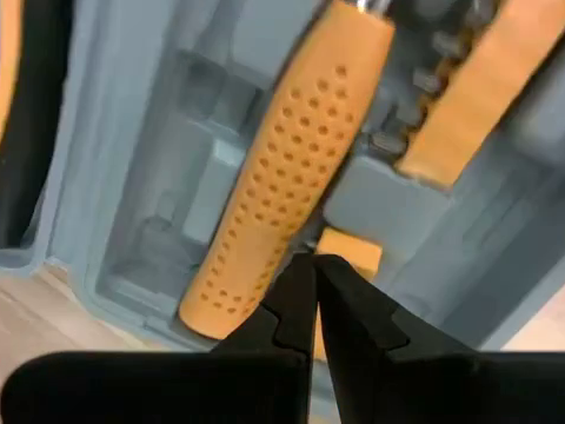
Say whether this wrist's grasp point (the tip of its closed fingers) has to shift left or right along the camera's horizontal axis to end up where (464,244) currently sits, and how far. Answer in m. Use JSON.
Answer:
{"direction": "right", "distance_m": 0.042}

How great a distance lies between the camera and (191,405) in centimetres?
3.8

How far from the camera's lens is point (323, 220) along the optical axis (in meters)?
0.111

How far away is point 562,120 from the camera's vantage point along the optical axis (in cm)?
9.0

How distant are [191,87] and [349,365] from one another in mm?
85

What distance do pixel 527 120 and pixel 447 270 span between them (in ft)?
0.162

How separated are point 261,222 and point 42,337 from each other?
95 millimetres

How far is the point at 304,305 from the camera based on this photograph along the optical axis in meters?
0.074

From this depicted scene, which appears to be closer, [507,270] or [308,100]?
[308,100]

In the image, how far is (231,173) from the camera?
0.117 meters

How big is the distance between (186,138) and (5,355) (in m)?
0.109

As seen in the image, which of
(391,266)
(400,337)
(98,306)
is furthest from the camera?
(98,306)

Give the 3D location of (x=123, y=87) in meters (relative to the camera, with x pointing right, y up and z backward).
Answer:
(-0.043, 0.034, -0.105)

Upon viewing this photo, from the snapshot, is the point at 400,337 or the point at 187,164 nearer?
the point at 400,337

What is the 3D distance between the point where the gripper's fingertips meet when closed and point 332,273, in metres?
0.017

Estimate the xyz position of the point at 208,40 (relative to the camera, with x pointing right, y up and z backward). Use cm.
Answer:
(-2.0, 4.6, -10.3)

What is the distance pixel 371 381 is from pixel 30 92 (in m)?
0.110

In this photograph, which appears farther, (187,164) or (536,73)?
(187,164)

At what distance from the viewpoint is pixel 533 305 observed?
0.373 feet

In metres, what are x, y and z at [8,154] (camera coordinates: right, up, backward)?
(-0.079, 0.016, -0.112)

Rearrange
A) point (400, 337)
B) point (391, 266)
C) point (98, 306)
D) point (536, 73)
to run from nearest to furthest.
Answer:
point (400, 337) < point (536, 73) < point (391, 266) < point (98, 306)

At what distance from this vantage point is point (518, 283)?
114 mm

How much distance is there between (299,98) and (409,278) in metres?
0.066

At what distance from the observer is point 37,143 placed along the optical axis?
0.365 feet

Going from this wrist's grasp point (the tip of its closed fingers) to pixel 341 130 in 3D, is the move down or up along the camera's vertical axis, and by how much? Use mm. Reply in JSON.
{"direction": "up", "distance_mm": 39}

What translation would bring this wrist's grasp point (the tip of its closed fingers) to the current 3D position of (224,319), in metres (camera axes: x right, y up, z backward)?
(-0.033, -0.017, -0.018)

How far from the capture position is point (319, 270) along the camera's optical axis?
95mm
